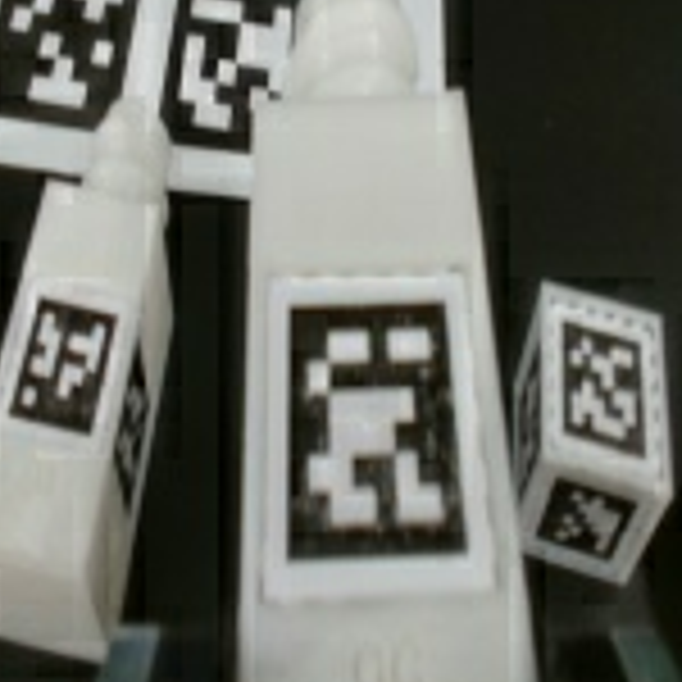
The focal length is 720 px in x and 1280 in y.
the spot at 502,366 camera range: 21.7 centimetres
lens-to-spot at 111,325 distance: 17.8 centimetres
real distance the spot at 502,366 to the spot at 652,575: 5.2 centimetres
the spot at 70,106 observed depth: 24.0 centimetres
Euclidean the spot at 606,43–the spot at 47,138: 20.0 centimetres
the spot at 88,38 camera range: 25.2 centimetres
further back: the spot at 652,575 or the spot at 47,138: The spot at 47,138
